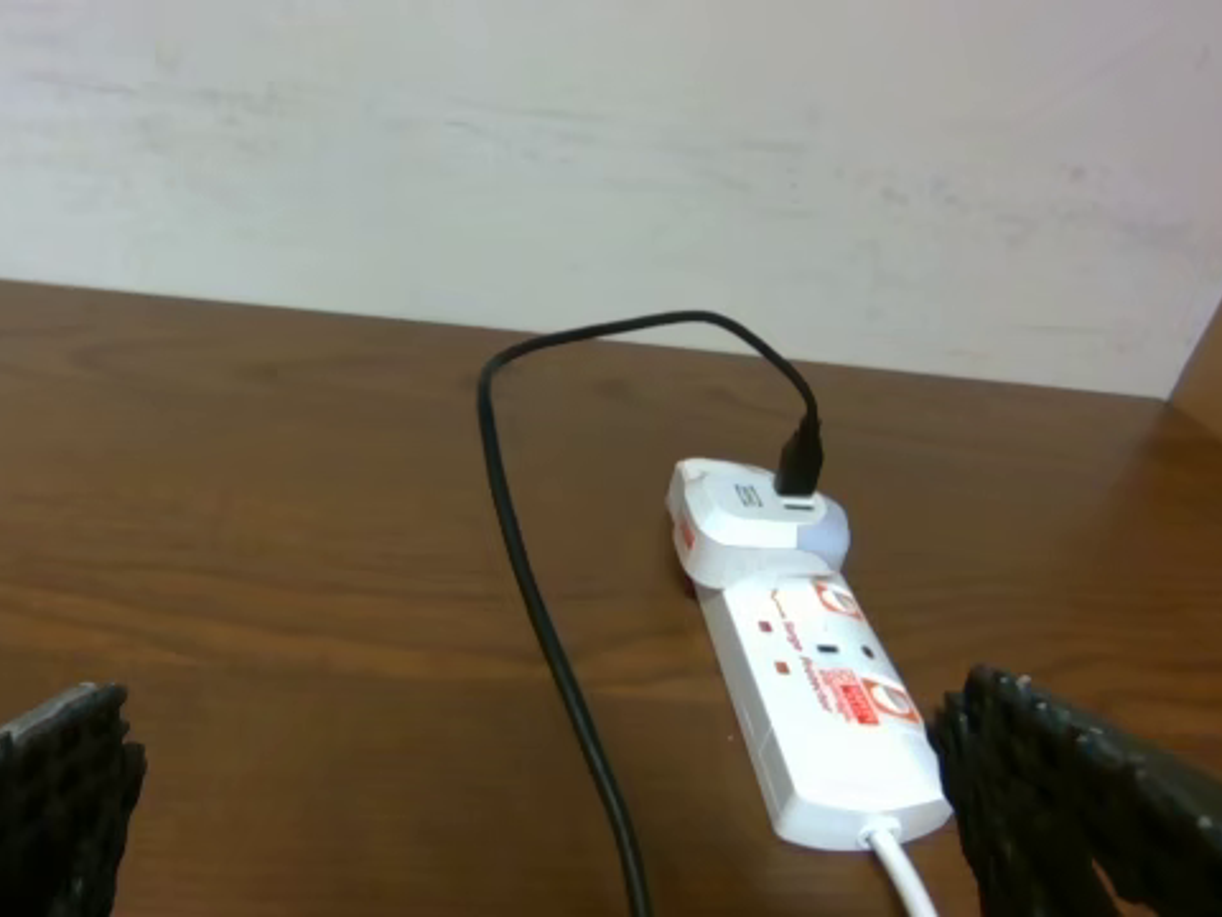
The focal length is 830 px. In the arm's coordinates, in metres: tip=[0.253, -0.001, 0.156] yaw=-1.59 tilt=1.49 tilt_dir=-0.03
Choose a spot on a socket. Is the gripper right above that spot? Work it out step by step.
Socket: at (805, 676)
Going straight down, the gripper lands: below the image
Gap right in the image ~ 0.125 m
Gap up in the image ~ 0.167 m
Image right, in the arm's axes = (cos(yaw), sin(yaw)) = (cos(-1.59), sin(-1.59)) = (-0.019, -1.000)
Image up, in the arm's axes = (-sin(yaw), cos(yaw)) = (1.000, -0.019)
Move = gap right * image right + gap up * image up = 0.125 * (-0.019, -1.000) + 0.167 * (1.000, -0.019) = (0.165, -0.128) m
Target = tip + move = (0.253, -0.001) + (0.165, -0.128) = (0.418, -0.129) m
Distance to move = sqrt(0.165**2 + (-0.128)**2) = 0.209 m
Lined up (within 0.02 m)? 0.209 >= 0.02, so no
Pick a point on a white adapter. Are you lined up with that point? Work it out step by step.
White adapter: at (749, 518)
Going straight down, the gripper lands: below the image
Gap right in the image ~ 0.113 m
Gap up in the image ~ 0.232 m
Image right, in the arm's axes = (cos(yaw), sin(yaw)) = (cos(-1.59), sin(-1.59)) = (-0.019, -1.000)
Image up, in the arm's axes = (-sin(yaw), cos(yaw)) = (1.000, -0.019)
Move = gap right * image right + gap up * image up = 0.113 * (-0.019, -1.000) + 0.232 * (1.000, -0.019) = (0.230, -0.117) m
Target = tip + move = (0.253, -0.001) + (0.230, -0.117) = (0.483, -0.118) m
Distance to move = sqrt(0.230**2 + (-0.117)**2) = 0.258 m
Lined up (within 0.02 m)? 0.258 >= 0.02, so no
